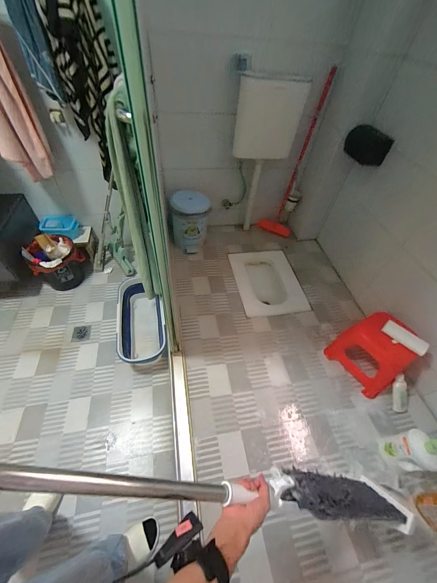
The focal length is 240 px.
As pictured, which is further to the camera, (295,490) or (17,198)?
(17,198)

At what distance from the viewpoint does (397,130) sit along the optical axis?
1189 millimetres

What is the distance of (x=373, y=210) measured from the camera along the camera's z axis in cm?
147.0

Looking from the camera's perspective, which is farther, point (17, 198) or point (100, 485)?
point (17, 198)

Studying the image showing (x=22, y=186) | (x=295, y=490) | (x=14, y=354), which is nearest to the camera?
(x=295, y=490)

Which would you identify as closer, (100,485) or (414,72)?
(100,485)

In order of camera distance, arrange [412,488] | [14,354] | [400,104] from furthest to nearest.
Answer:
[14,354] > [400,104] > [412,488]

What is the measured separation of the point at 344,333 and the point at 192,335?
0.793 metres

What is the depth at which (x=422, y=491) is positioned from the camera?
0.956 metres

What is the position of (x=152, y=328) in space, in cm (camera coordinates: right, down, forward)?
(-39.4, 22.2, 144.5)

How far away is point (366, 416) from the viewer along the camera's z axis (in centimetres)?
109.5

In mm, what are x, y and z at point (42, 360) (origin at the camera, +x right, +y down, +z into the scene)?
(-959, 379, 1313)

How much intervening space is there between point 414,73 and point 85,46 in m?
1.394

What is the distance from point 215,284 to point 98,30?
122.5 centimetres

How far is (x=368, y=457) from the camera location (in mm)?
1006

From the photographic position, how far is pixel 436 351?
4.173 feet

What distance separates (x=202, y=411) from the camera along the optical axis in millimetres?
1050

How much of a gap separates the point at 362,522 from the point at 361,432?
30.8cm

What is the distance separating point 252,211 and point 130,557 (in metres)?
1.892

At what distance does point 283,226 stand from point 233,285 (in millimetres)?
672

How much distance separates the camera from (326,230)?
1722 mm

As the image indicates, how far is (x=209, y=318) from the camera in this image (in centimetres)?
137.9

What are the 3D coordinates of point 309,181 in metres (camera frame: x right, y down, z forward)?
(0.646, -0.781, 1.704)
